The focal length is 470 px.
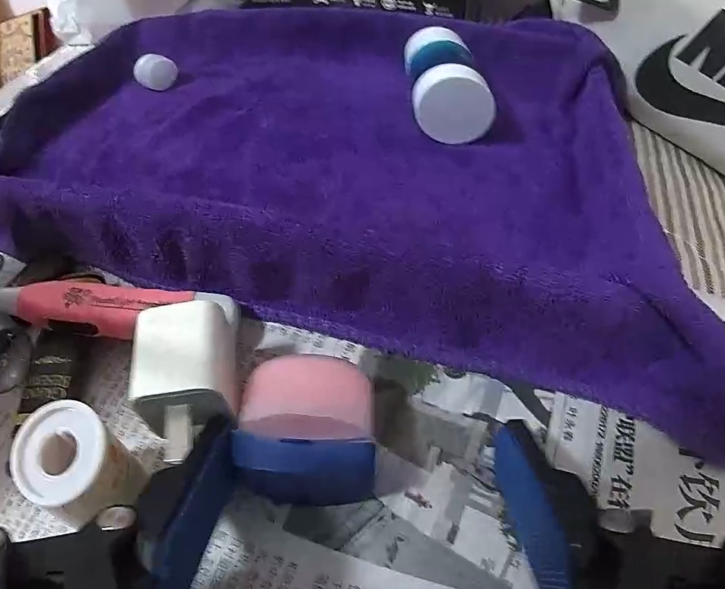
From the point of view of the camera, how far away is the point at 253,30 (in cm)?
27.4

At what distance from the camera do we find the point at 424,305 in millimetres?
122

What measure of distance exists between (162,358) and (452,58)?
0.183 m

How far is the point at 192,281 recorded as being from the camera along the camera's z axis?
0.145 m

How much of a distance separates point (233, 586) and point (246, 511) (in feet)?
0.068

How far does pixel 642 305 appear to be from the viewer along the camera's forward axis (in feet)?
0.338

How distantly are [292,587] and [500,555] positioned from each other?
0.171ft

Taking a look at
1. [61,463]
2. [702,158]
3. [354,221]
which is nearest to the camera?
[61,463]

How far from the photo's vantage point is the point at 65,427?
0.094 metres

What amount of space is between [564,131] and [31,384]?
0.254 m

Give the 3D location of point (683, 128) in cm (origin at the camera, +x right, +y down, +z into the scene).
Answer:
(18.2, -9.6, 20.9)

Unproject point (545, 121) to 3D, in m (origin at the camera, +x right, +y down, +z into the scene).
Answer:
(0.096, -0.092, 0.222)

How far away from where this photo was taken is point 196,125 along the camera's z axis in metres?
0.225

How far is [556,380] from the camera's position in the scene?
0.125 metres

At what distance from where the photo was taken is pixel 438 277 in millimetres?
115

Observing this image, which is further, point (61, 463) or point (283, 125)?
point (283, 125)

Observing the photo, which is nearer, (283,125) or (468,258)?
(468,258)
